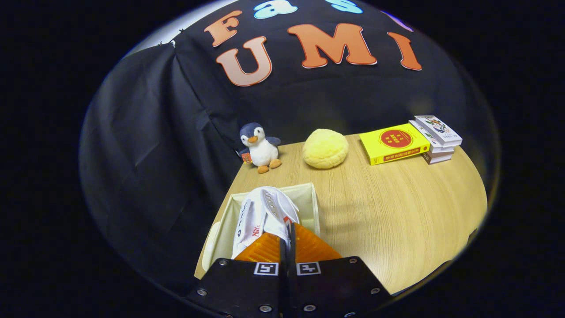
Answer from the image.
| width across the round yellow cushion at column 325, row 149 | 15.3 centimetres. |
| greater camera distance (the plush penguin at column 261, row 148, the table at column 397, row 212) | The plush penguin. |
